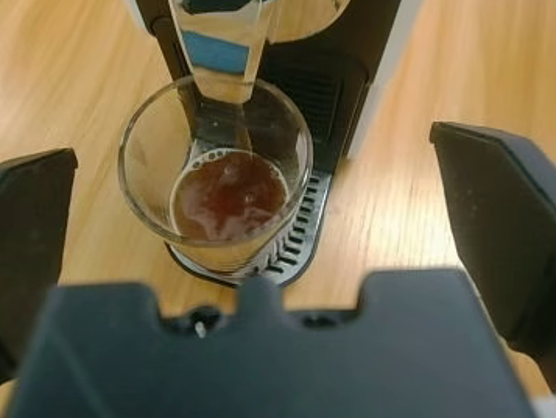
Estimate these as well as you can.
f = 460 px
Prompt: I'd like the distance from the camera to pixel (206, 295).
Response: Approximately 0.26 m

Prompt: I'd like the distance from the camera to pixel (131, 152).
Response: Approximately 0.17 m

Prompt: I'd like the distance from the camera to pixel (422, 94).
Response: Approximately 0.30 m

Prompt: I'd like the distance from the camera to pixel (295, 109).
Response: Approximately 0.17 m

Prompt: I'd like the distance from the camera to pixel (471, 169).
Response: Approximately 0.10 m

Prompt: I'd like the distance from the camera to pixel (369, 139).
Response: Approximately 0.29 m

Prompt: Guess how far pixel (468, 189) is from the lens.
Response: Approximately 0.11 m

